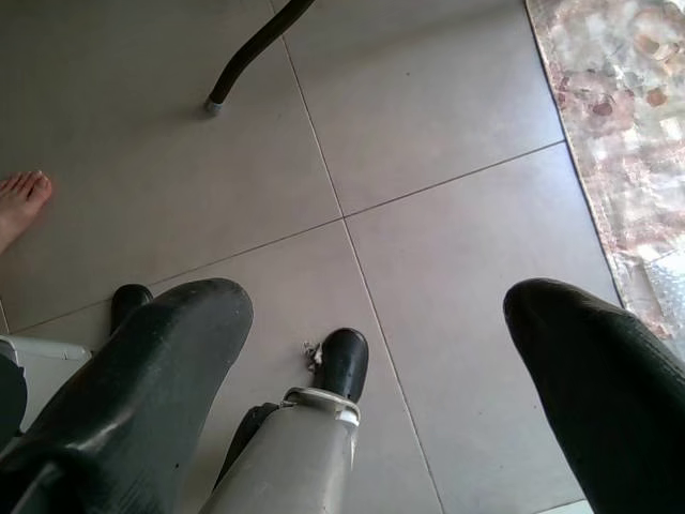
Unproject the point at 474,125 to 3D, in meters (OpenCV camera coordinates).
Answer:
(0.197, -0.194, 0.648)

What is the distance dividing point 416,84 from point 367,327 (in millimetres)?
374

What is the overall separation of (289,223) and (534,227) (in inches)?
14.39

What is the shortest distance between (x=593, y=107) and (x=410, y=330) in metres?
0.428

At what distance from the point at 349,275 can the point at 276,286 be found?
4.45 inches

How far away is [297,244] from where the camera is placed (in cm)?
66.6

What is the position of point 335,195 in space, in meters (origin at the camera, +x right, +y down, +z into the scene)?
(-0.011, -0.092, 0.663)

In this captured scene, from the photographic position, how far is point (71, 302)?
69.3cm

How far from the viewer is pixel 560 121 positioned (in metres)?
0.643

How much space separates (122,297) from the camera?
0.671 metres

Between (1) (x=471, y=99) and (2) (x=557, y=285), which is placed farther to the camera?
(1) (x=471, y=99)

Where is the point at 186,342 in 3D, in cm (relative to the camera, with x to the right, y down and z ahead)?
(-2.6, 1.4, 7.1)

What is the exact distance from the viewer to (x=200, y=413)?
0.276ft

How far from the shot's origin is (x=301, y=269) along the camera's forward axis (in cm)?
66.5

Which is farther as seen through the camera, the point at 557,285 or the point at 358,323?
the point at 358,323

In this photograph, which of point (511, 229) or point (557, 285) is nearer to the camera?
point (557, 285)

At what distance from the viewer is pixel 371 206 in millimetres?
658

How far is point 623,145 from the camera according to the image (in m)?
0.638

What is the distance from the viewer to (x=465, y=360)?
641mm

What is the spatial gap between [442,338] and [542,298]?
1.888 ft

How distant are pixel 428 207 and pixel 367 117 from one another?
0.541ft
